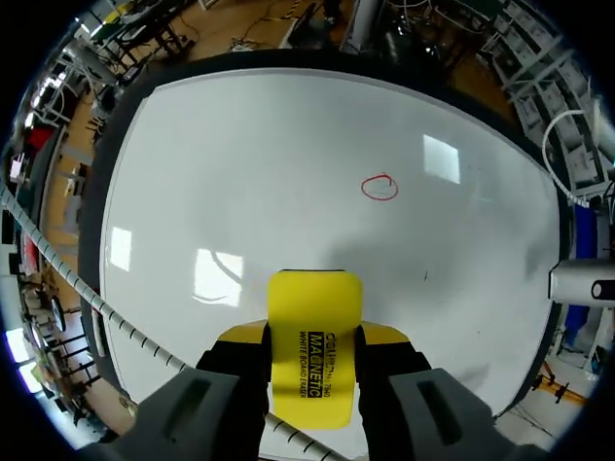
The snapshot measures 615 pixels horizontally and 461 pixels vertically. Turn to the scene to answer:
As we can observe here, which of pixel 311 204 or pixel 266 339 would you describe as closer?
pixel 266 339

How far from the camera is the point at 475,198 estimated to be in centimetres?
19.3

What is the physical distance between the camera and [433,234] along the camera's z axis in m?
0.191

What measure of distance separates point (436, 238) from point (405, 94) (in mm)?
191

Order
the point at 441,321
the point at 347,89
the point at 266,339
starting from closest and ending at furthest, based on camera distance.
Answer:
the point at 266,339 < the point at 441,321 < the point at 347,89

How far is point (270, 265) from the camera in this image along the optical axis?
0.631ft

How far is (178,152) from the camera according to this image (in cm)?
20.5

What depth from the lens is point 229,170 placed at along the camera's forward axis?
0.201 m

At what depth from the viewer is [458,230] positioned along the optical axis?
19.1cm

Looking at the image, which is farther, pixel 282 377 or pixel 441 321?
pixel 441 321

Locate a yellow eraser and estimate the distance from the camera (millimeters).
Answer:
[314,337], 90 millimeters

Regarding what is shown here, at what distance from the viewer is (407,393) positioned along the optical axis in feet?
0.130

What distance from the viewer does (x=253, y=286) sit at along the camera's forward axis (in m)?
0.191

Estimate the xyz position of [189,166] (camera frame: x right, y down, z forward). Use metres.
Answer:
(-0.138, -0.075, 0.203)

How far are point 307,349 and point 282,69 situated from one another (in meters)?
0.303

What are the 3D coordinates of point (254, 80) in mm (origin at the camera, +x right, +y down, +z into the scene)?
(-71, -199, 211)

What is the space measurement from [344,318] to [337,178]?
142 mm

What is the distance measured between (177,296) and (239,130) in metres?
0.200
